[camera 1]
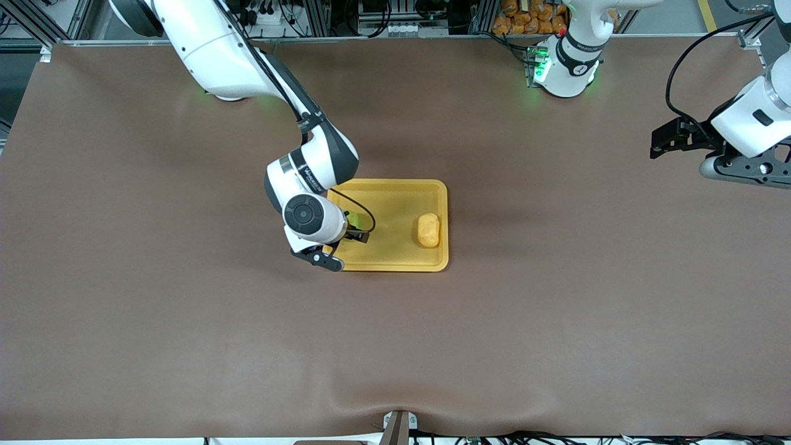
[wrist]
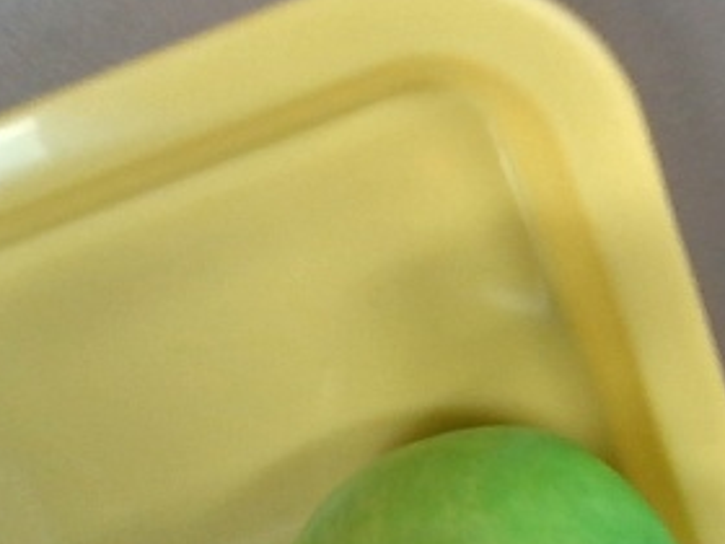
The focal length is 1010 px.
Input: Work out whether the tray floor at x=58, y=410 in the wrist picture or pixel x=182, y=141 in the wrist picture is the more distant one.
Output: The tray floor at x=58, y=410 in the wrist picture.
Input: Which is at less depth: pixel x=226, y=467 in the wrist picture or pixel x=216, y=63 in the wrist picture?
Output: Pixel x=216, y=63 in the wrist picture.
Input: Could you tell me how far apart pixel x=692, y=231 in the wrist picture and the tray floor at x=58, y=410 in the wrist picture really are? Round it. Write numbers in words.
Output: Fourteen centimetres.
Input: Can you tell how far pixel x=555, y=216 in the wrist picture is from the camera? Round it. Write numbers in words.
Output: Eighteen centimetres.
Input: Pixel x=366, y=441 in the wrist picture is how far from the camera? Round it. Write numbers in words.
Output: Twenty-two centimetres.
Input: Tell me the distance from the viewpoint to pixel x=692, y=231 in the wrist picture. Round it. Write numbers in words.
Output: Twenty centimetres.
